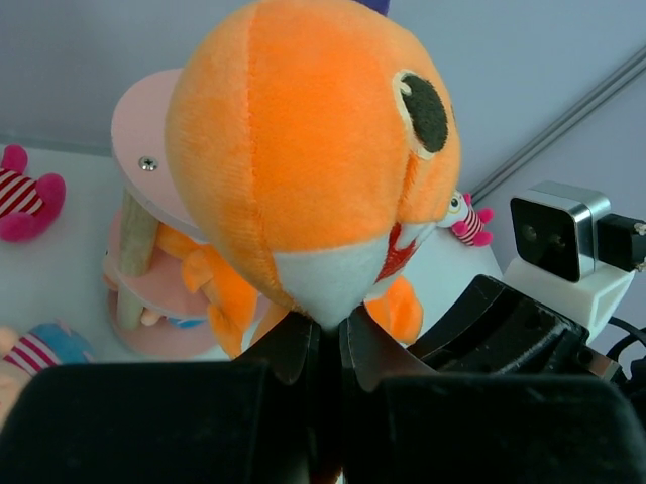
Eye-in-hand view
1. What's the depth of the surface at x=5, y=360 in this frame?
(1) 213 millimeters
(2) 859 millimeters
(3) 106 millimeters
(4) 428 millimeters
(4) 428 millimeters
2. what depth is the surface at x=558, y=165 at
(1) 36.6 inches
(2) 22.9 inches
(1) 36.6 inches
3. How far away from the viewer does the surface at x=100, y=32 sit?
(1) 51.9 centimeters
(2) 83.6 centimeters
(1) 51.9 centimeters
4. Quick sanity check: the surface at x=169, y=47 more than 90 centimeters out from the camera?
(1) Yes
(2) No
(2) No
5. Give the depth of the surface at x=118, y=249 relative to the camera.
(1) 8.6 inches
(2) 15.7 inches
(2) 15.7 inches
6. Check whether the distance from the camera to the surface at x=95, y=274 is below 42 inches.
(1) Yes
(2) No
(1) Yes
